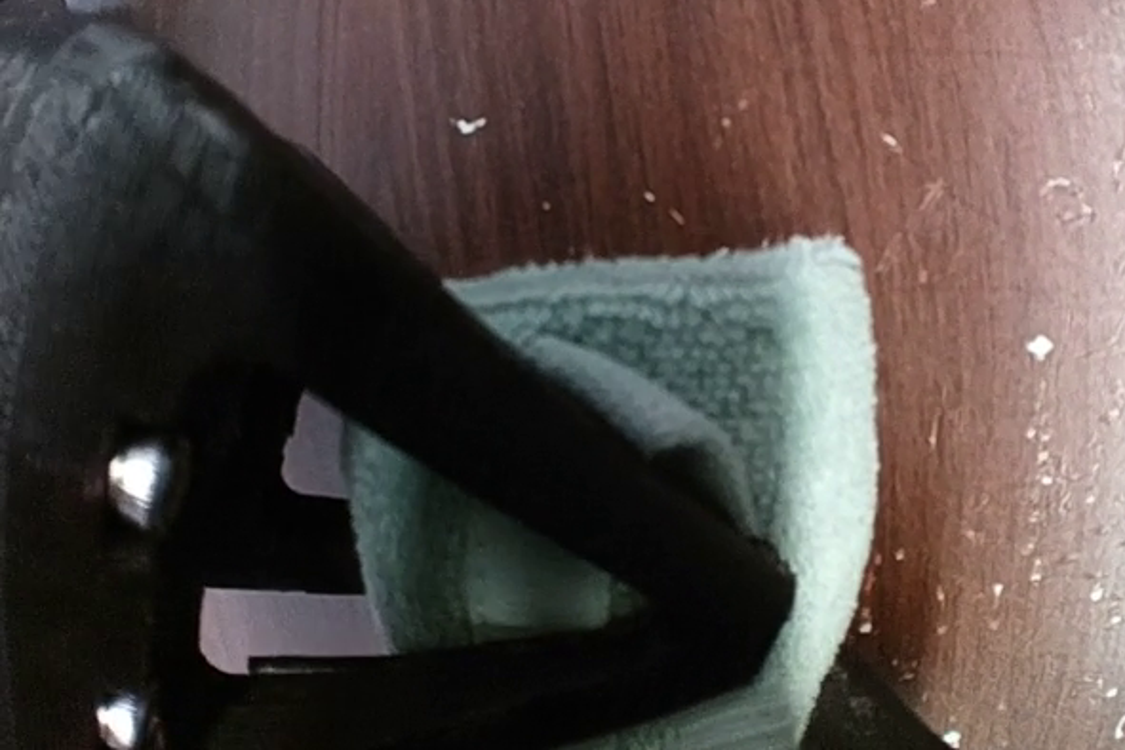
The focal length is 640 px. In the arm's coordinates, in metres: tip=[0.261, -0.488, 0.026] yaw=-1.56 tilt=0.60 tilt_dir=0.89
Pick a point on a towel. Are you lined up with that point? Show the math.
Towel: pixel (789, 459)
Spot straight below the gripper: (668, 607)
Error right in the picture ≈ 0.025 m
Error up in the picture ≈ 0.039 m
Picture right, in the arm's axes = (cos(yaw), sin(yaw)) = (cos(-1.56), sin(-1.56)) = (0.011, -1.000)
Picture up, in the arm's axes = (-sin(yaw), cos(yaw)) = (1.000, 0.011)
Move = error right × picture right + error up × picture up = 0.025 × (0.011, -1.000) + 0.039 × (1.000, 0.011) = (0.039, -0.025) m
Target = tip + move = (0.261, -0.488) + (0.039, -0.025) = (0.300, -0.513) m
Distance to move = √(0.039² + (-0.025)²) = 0.046 m
Lined up (within 0.02 m)? 0.046 ≥ 0.02, so no
